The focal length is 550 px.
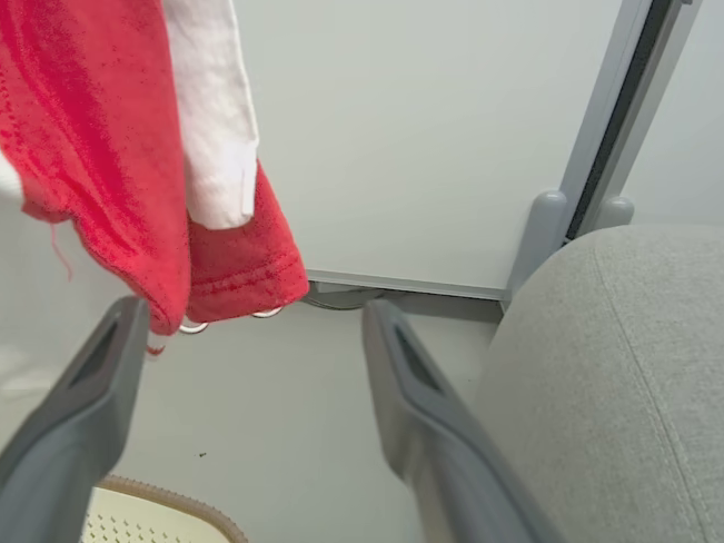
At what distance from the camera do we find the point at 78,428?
70 millimetres

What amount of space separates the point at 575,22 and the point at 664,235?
29.1 centimetres

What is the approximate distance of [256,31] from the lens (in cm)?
63.4

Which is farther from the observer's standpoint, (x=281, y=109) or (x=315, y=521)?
(x=281, y=109)

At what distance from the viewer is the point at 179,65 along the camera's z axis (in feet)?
0.473

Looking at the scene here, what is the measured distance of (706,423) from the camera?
30.1 centimetres

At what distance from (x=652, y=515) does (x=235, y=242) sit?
0.241 meters

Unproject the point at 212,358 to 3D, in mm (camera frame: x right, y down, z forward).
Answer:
(-214, 126, 759)

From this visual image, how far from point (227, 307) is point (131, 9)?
9.5 cm

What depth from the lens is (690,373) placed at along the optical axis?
32.9 centimetres

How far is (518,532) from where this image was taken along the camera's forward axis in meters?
0.066

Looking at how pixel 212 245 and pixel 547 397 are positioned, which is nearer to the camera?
pixel 212 245

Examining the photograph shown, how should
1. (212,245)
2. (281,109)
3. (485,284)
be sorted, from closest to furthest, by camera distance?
(212,245), (281,109), (485,284)

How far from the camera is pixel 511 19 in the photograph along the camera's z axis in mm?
628

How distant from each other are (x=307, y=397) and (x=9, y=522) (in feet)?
2.243

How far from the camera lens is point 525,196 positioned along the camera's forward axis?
2.462 feet

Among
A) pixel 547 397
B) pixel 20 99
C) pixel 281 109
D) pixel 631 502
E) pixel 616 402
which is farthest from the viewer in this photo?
pixel 281 109

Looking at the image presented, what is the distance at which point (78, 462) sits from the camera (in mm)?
69

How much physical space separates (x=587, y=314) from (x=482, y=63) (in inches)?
14.27

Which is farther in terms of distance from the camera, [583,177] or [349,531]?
[583,177]

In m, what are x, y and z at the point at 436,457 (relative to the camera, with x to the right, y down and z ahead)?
(0.010, 0.025, 0.075)

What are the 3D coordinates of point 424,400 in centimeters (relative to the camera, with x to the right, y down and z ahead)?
(0.9, 1.9, 8.2)

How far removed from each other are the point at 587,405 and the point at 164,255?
29.6 cm
